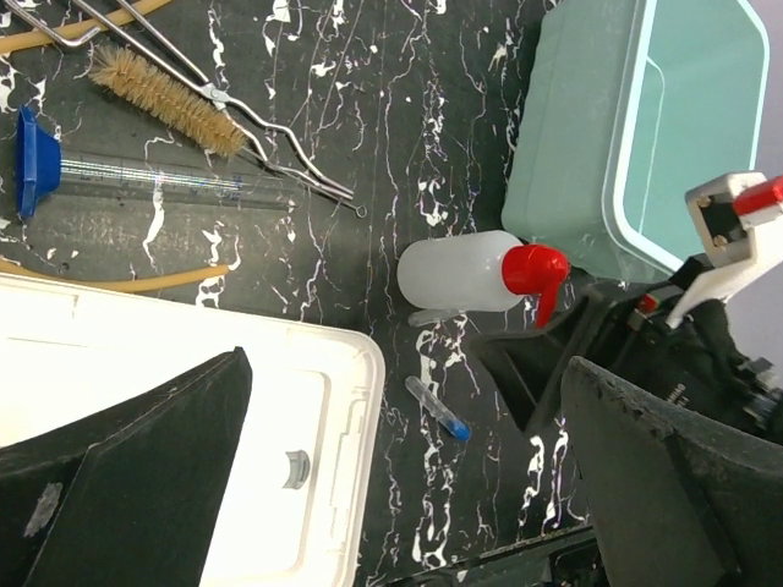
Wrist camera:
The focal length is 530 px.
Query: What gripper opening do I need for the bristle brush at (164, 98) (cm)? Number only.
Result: 2.8
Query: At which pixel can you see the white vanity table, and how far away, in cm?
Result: can't see any white vanity table
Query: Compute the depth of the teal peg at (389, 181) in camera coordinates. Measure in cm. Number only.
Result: can't see any teal peg
